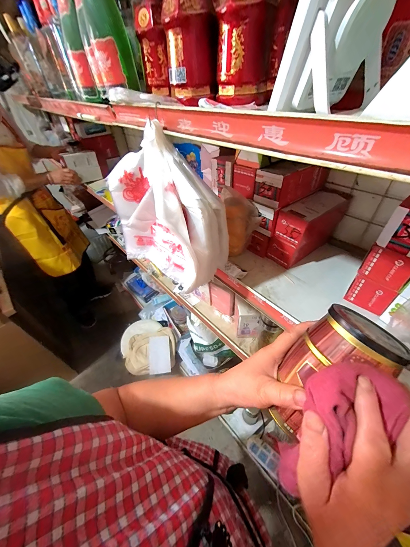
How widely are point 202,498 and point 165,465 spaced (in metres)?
0.045

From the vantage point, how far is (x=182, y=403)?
0.907 ft

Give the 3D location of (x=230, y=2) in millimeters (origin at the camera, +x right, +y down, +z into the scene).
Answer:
(32, -345, 266)

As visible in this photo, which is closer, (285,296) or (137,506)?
(137,506)

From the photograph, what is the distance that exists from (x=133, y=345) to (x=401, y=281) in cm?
119.7

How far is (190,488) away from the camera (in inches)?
7.75

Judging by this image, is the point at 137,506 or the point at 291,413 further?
the point at 291,413

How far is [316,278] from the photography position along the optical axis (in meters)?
0.499

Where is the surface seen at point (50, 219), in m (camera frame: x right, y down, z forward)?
(-0.863, -0.303, 1.167)

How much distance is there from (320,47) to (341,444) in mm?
323

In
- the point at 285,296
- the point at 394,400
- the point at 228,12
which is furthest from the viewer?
the point at 285,296

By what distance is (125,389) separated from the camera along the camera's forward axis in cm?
31.6

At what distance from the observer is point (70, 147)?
1171mm

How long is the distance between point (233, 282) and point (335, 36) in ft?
1.330

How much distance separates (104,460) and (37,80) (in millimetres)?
1273

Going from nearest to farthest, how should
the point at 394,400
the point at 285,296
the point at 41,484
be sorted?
the point at 41,484, the point at 394,400, the point at 285,296

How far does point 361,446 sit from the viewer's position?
15.1 centimetres

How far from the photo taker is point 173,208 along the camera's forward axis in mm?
332

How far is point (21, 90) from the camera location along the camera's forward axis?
3.393ft

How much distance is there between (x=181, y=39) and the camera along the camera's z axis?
0.309 metres

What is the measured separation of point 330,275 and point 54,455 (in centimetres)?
55.6

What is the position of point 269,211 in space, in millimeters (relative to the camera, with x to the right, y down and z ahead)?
(149, -143, 483)

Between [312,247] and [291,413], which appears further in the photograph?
[312,247]
